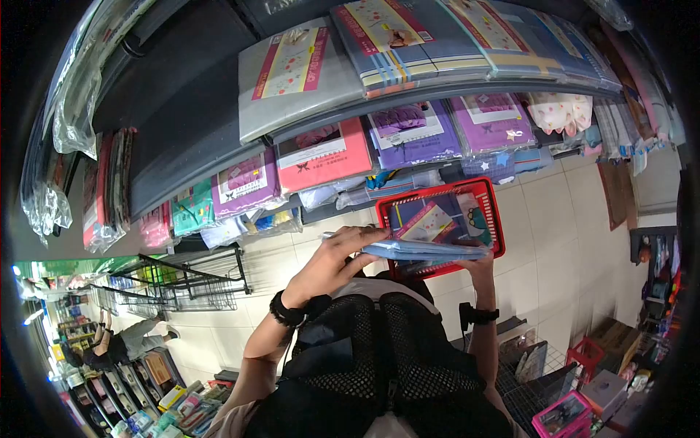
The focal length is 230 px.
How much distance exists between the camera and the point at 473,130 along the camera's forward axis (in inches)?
22.22

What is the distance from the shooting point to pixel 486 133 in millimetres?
567

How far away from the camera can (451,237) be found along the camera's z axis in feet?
2.554

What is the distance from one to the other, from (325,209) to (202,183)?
0.816 meters

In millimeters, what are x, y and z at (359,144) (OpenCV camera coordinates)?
(16, -219, 623)

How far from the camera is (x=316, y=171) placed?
0.628 metres

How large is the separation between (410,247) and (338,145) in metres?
0.424

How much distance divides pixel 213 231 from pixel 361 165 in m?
0.999

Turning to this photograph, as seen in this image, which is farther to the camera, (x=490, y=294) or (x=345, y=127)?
(x=345, y=127)

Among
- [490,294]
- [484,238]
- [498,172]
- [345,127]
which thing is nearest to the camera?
[490,294]

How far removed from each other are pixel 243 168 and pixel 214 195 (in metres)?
0.157

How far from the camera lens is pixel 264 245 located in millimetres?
1613

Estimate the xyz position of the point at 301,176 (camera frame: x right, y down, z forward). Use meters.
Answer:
(-0.153, -0.125, 0.632)

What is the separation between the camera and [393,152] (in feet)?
2.031

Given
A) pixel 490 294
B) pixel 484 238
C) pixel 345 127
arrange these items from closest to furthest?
1. pixel 490 294
2. pixel 345 127
3. pixel 484 238

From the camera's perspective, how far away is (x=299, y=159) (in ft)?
2.073

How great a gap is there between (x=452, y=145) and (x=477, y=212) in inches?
14.04

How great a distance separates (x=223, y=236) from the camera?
43.79 inches

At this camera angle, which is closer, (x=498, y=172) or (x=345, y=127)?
(x=345, y=127)

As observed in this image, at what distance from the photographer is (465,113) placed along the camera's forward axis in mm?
567

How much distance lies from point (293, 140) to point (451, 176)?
3.694 ft

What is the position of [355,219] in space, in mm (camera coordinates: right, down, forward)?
(9, -6, 1496)
